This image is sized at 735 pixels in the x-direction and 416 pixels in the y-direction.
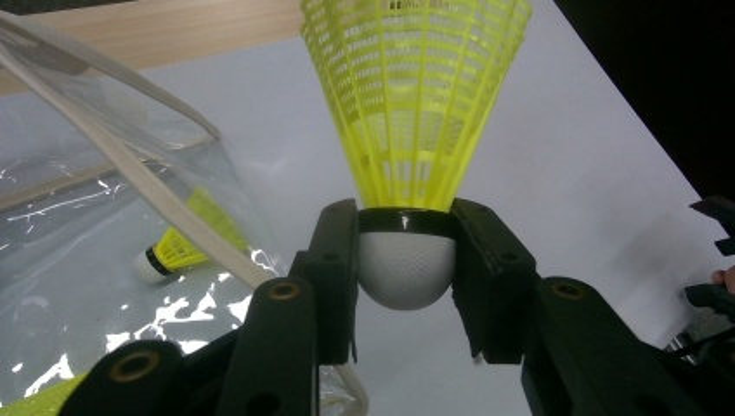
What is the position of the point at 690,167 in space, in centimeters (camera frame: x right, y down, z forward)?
(51.2, -6.5, 59.3)

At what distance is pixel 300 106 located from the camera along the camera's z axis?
0.391m

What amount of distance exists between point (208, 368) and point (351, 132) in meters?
0.060

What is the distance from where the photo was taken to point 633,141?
0.524m

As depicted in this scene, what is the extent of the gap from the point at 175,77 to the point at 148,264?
0.191 m

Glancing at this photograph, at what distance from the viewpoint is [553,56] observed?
0.537 meters

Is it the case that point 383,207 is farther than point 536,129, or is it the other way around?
point 536,129

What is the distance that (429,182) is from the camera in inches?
3.66

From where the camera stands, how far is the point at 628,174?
19.63 inches

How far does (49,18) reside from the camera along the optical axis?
364mm

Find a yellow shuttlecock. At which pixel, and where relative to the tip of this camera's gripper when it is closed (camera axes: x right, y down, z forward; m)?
(413, 104), offset (0.001, -0.032, -0.026)

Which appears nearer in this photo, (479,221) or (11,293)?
(479,221)

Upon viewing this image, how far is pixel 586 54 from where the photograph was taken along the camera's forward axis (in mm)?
561

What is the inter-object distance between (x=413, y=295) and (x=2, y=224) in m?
0.344

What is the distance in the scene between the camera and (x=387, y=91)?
8.8 centimetres

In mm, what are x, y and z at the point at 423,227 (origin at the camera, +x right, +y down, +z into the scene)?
(13, 5, 91)

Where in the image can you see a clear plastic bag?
(78,260)

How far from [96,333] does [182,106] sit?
18.1cm

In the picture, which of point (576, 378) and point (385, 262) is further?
point (385, 262)
